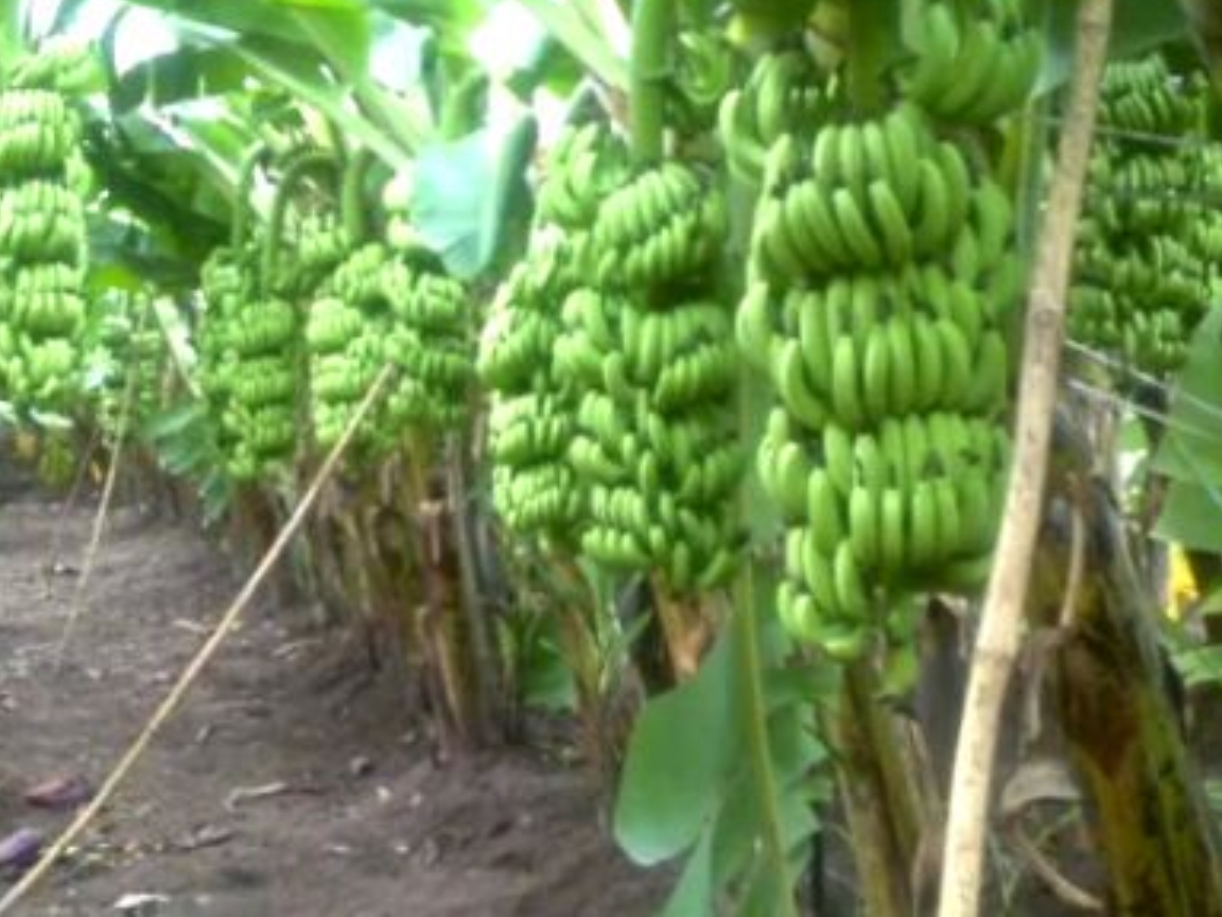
depth of the green banana bunch near (876, 367) ... 3.5 m
d_depth(the spot at pixel (641, 307), the spot at pixel (876, 558)) ... 0.9 m
the spot at pixel (1124, 638) distance from lens ... 4.1 m
the spot at pixel (1124, 638) / the green banana bunch near (876, 367) distance ... 0.8 m
the spot at pixel (883, 485) distance from the spot at pixel (641, 307) ... 0.9 m
the spot at pixel (883, 485) camera range ... 3.5 m
